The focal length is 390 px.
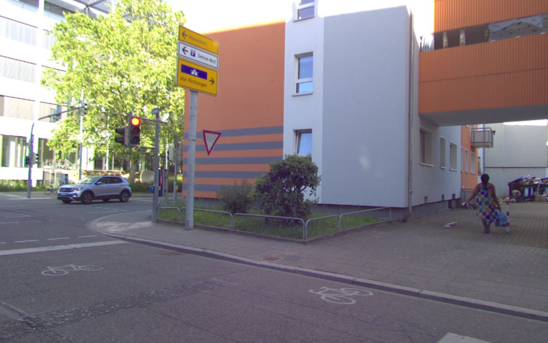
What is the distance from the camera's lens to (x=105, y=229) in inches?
472

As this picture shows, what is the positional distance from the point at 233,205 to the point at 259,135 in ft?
13.2

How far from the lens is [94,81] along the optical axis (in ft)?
93.6

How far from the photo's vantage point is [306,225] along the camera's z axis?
10161mm

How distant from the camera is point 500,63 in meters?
12.3

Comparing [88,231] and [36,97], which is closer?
[88,231]

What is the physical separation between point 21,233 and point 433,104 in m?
13.1

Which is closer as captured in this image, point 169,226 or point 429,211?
point 169,226

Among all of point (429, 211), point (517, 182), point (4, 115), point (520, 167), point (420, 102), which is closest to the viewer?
point (420, 102)

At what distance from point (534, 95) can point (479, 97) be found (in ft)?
4.88

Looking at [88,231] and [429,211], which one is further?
[429,211]

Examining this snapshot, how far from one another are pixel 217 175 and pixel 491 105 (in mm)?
10540

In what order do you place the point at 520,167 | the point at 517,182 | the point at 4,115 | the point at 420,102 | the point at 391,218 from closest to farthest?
the point at 391,218
the point at 420,102
the point at 517,182
the point at 520,167
the point at 4,115

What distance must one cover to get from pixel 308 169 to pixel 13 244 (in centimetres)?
685

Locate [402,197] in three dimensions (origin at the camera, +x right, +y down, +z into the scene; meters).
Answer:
(4.05, 0.80, 12.29)

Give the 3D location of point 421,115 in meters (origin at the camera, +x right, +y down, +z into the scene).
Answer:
(5.36, -1.99, 14.08)

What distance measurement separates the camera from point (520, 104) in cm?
1194

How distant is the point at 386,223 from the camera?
1175cm

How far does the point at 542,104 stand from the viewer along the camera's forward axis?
1177 cm

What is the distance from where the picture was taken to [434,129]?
52.5 ft

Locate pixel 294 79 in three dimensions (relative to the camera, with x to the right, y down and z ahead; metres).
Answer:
(0.80, -3.37, 14.81)

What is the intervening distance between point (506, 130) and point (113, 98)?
32.4 metres

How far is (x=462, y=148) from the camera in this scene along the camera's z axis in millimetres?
22198
